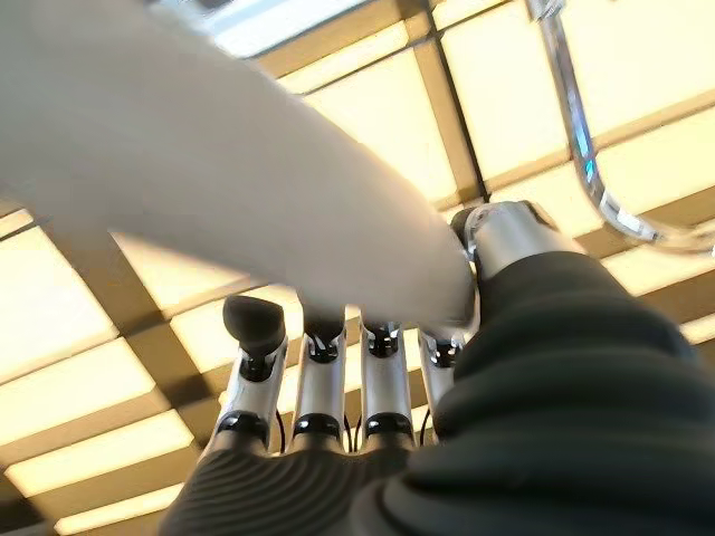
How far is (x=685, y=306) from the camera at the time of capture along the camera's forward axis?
0.53 m

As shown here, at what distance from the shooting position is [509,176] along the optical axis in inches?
18.67

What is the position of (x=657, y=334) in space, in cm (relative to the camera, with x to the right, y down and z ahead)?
(4.4, 0.9, 4.9)

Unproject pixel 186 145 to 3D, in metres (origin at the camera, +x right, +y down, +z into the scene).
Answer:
(-0.026, -0.020, 0.054)

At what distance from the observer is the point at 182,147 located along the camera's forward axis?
5.4cm

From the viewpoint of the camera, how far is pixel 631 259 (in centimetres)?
51.4

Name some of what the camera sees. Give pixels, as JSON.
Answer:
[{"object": "plate", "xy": [223, 190]}]

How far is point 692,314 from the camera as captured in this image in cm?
53.7

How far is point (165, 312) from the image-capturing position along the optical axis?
583 mm

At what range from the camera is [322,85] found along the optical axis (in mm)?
450

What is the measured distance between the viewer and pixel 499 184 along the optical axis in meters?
0.48
